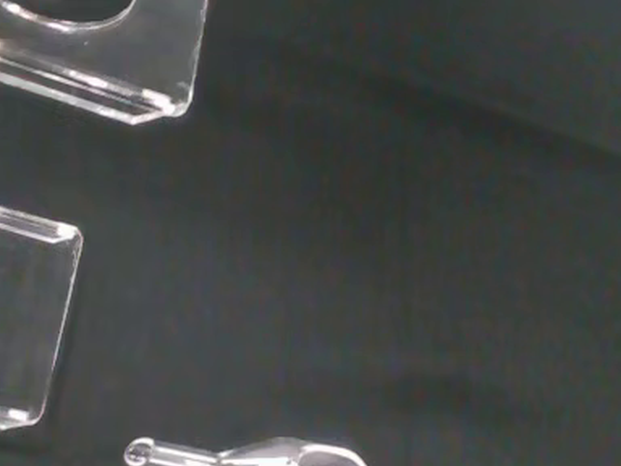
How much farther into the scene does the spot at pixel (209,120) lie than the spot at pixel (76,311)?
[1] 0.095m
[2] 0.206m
1

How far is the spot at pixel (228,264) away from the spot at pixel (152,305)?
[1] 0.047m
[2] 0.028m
1

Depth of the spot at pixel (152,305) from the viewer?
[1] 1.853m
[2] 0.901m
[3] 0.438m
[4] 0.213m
3

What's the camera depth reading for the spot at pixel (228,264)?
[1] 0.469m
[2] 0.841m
1

